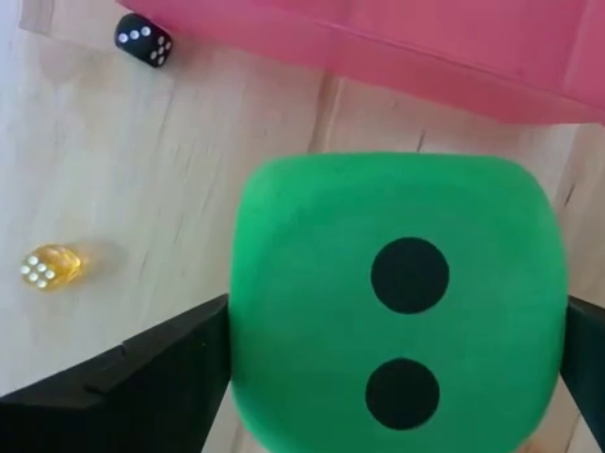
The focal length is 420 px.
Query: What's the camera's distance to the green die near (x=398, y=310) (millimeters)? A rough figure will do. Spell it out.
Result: Ninety-one millimetres
